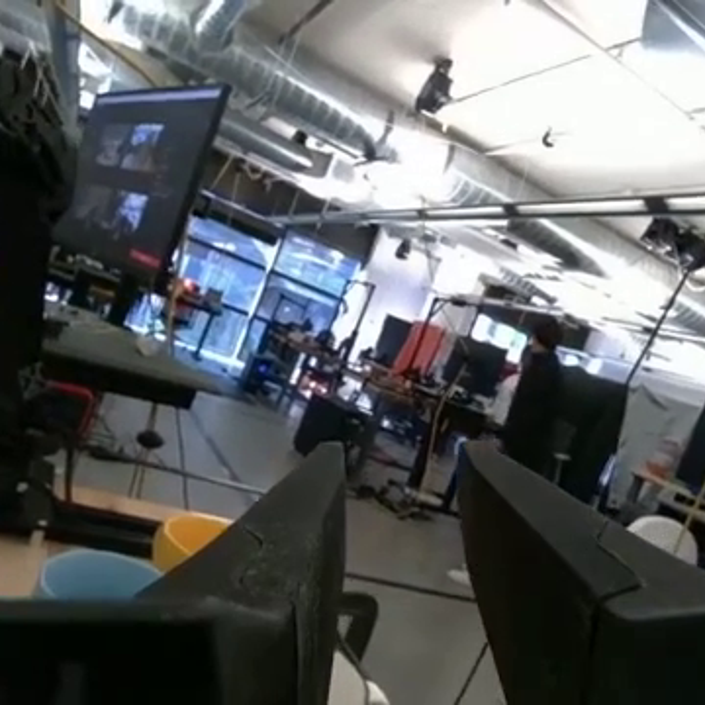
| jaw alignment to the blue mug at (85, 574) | Left by 18.0 cm; down by 21.9 cm |
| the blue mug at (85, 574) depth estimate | 40.6 cm |
